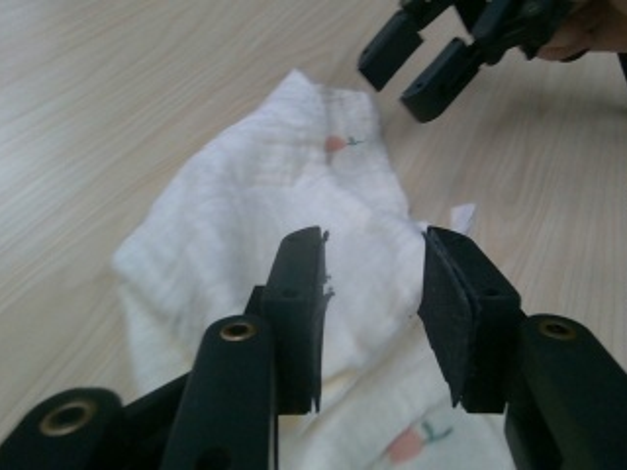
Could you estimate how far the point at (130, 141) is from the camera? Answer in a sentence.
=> Its depth is about 0.268 metres.
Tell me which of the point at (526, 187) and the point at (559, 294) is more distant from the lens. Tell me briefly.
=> The point at (526, 187), by depth.
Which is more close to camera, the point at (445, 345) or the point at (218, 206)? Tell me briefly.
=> The point at (445, 345).
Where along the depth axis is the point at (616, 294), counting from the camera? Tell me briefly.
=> 0.217 metres.
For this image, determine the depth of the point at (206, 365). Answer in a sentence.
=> The depth is 0.063 metres.
